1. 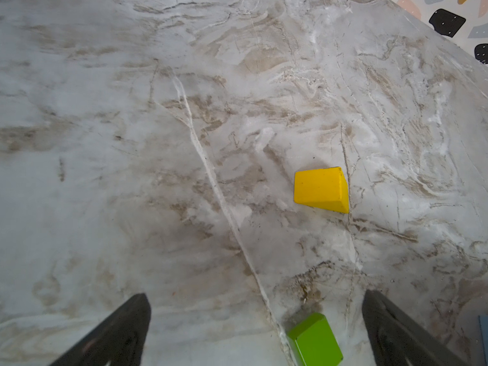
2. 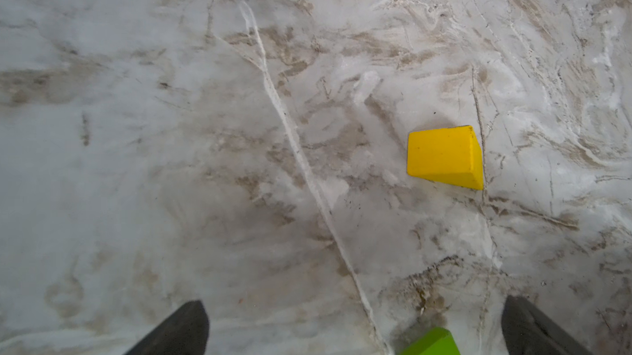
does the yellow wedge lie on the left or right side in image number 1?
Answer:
Right
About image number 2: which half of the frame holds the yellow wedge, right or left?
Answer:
Right
